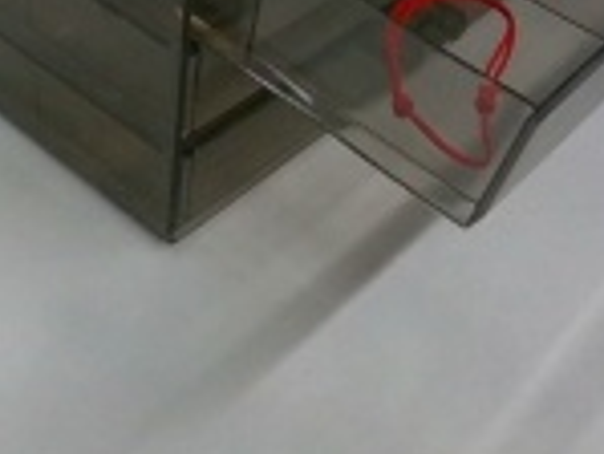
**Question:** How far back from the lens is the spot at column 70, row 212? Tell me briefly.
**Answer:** Approximately 25.9 cm.

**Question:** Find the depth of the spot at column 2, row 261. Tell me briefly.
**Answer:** About 24.2 cm from the camera.

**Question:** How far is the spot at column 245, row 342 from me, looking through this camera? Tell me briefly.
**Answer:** Somewhere near 23.9 cm.

